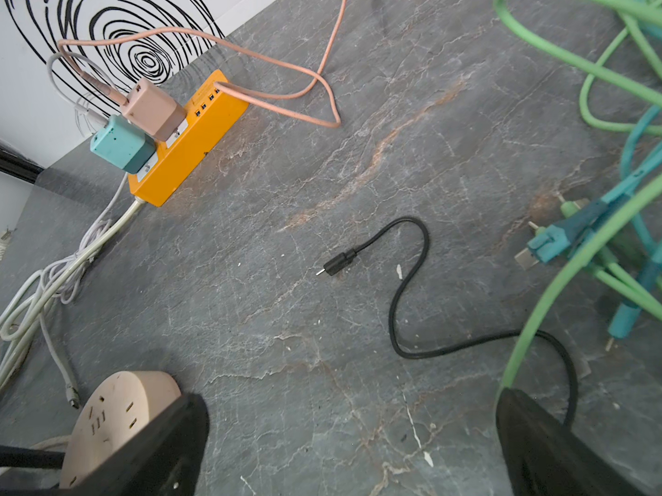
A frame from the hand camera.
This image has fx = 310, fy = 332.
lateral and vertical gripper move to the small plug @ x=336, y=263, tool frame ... Left 0.7 centimeters / down 2.4 centimeters.
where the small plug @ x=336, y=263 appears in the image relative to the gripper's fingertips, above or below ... Above.
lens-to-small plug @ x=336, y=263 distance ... 20.5 centimeters.
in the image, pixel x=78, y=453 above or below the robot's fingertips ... Below.
